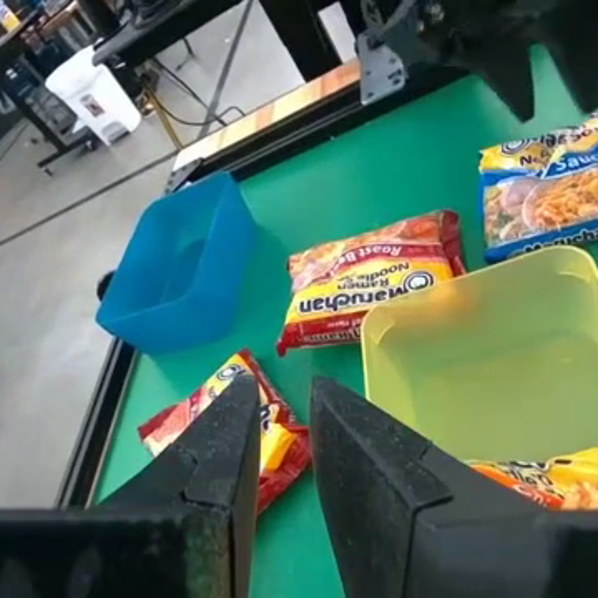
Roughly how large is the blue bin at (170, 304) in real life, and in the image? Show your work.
Actual size: about 19.6 cm
Edges: (149, 352), (229, 177)
Apparent size = sqrt((229 - 149)^2 + (352 - 177)^2) = 192 px
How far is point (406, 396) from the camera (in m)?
0.345
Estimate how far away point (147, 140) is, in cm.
368.0
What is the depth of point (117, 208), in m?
3.243
